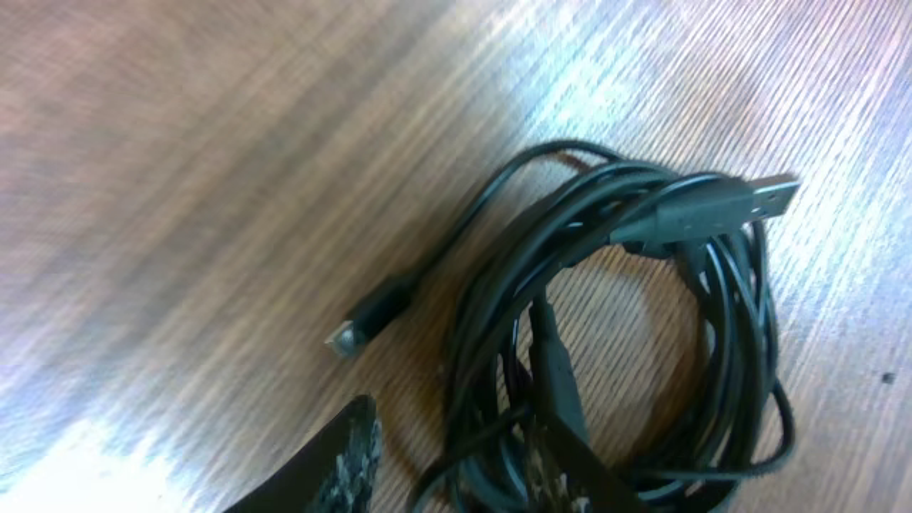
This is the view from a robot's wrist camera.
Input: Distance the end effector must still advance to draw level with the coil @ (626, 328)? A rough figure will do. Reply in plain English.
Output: 5 cm from the fingertips.
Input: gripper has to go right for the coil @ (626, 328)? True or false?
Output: True.
